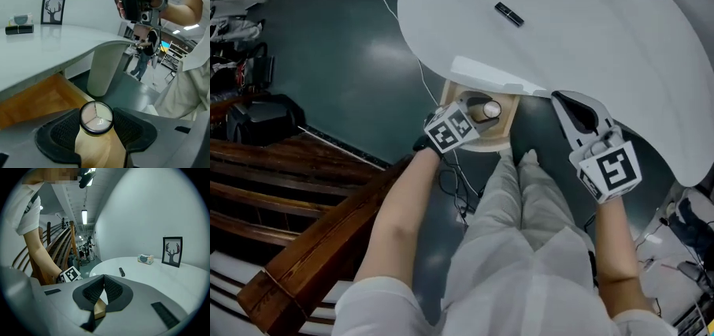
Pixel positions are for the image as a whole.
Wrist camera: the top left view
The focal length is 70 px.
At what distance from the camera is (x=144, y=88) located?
144.2 centimetres

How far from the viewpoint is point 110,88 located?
3.755ft

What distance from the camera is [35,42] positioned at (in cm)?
7.2

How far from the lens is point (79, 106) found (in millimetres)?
225

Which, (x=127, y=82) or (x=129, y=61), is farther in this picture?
(x=129, y=61)

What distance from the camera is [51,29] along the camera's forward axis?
0.179 meters

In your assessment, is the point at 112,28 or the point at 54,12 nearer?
the point at 54,12

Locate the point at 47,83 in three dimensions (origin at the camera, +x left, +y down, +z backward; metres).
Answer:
(0.198, 0.003, -0.216)

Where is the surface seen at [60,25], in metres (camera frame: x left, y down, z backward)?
(0.306, -0.410, -0.369)

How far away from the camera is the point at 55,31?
0.155 metres

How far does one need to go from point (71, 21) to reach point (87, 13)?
22.5cm

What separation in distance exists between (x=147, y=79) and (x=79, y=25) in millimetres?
2403

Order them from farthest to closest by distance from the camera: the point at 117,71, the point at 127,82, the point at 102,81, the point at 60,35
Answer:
the point at 117,71 → the point at 127,82 → the point at 102,81 → the point at 60,35

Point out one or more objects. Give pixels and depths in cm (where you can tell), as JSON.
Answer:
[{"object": "round makeup compact", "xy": [96, 118], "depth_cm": 9.6}, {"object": "wooden drawer", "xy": [33, 101]}]

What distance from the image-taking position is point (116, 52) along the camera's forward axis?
0.627 metres

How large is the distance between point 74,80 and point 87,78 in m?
0.196

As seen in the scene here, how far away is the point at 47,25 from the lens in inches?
10.10

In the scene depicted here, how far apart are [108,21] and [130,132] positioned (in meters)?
1.317
